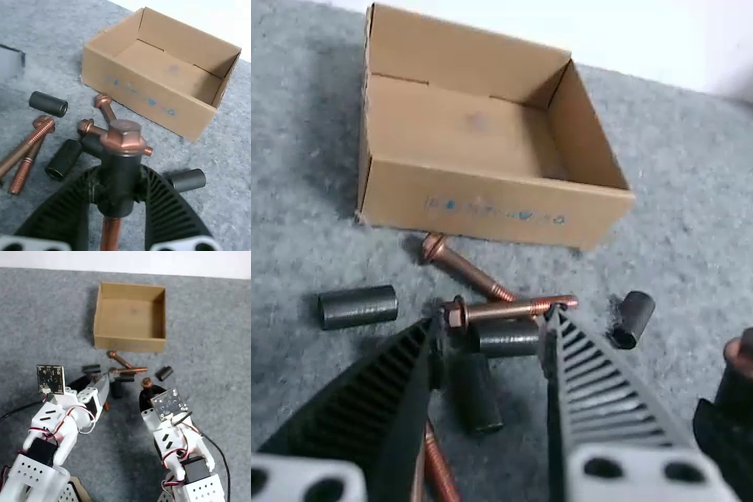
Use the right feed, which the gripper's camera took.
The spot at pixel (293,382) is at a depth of 19 centimeters.
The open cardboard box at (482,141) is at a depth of 34 centimeters.
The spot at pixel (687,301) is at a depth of 31 centimeters.
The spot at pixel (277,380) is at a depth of 19 centimeters.
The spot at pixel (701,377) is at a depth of 28 centimeters.
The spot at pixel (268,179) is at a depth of 25 centimeters.
